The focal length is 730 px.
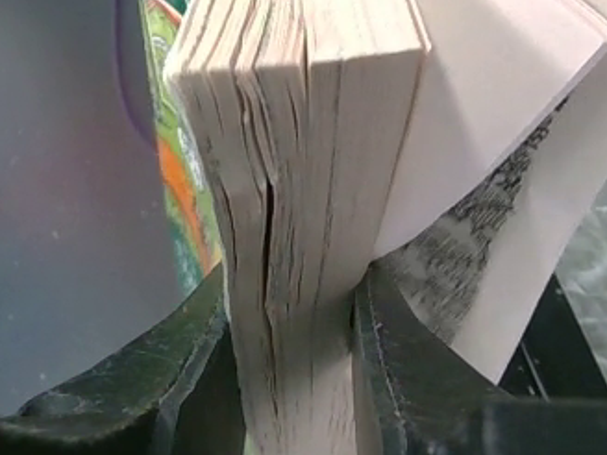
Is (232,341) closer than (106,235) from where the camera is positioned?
Yes

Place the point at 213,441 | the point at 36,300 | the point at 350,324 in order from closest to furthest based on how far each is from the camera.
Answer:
the point at 213,441, the point at 350,324, the point at 36,300

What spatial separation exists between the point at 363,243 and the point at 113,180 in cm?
45.9

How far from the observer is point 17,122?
60.5 centimetres

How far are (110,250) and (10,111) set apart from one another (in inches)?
6.33

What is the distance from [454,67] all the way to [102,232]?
0.471m

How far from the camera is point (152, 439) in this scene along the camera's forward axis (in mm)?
69

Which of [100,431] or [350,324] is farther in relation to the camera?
[350,324]

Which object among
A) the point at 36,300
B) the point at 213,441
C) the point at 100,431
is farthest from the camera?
the point at 36,300

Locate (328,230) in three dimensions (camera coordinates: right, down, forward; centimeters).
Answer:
(0.4, 0.0, 11.4)

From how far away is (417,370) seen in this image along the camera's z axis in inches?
3.38

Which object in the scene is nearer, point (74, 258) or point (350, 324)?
point (350, 324)

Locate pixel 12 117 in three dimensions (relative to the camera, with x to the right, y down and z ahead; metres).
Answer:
(-0.243, -0.092, 0.608)

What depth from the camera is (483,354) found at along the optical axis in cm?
15.5

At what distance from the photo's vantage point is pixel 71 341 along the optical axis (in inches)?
22.63

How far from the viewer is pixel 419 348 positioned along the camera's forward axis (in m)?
0.093

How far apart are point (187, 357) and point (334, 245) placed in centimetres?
3.5

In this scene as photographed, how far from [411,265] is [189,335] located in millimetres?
58

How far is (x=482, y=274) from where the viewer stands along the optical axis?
144 millimetres

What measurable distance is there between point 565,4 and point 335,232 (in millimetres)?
53

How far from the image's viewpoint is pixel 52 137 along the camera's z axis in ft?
1.919

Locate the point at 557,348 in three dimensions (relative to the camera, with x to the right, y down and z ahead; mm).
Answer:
(141, 67, 402)

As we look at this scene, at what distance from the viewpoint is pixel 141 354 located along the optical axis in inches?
3.64
